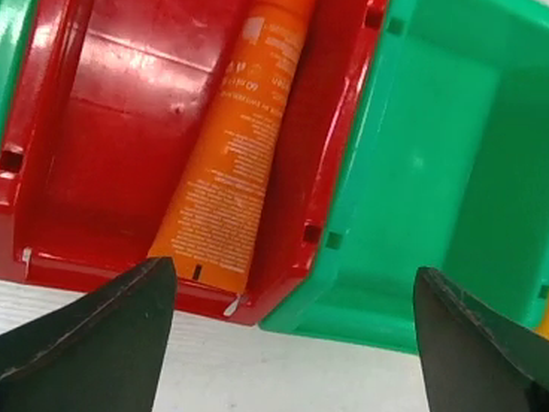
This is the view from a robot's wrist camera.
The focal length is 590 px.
[INFO] lens-to-point at <303, 235> distance: 235 millimetres
[INFO] range delta the point at <516, 293> minus the point at <336, 103>: 47 millimetres
[INFO] camera-to-point at <123, 12> distance: 274 millimetres
[INFO] the point at <123, 12> to the point at <160, 30> straight line: 18 millimetres
[INFO] the point at <160, 30> camera depth: 280 millimetres
[INFO] depth reading for the point at <0, 73>: 197 millimetres
[INFO] Distance (the point at <167, 311>, the point at <336, 103>): 117 millimetres
[INFO] the point at <167, 311> depth from viewpoint: 148 millimetres
